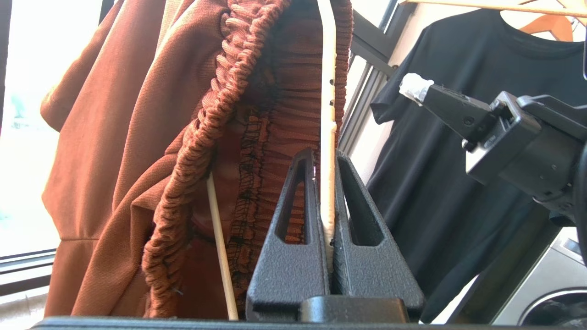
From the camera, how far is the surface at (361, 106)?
130 cm
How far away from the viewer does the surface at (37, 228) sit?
65 cm
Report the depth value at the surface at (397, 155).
83 cm
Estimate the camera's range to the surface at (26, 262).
67 cm
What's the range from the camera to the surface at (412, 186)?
81 cm
